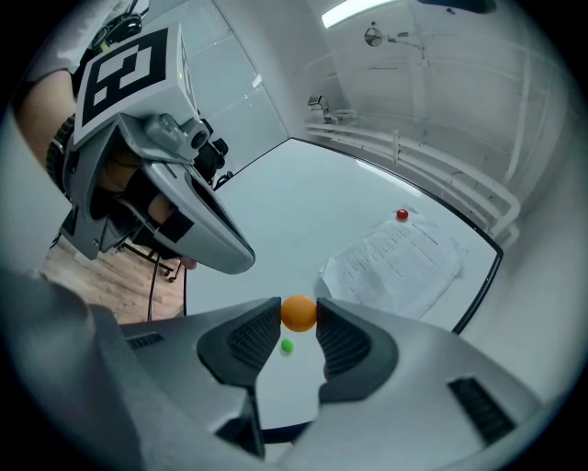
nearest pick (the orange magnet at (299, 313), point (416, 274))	The orange magnet at (299, 313)
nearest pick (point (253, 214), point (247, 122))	Point (253, 214)
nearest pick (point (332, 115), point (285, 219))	Point (285, 219)
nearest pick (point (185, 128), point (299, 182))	Point (185, 128)
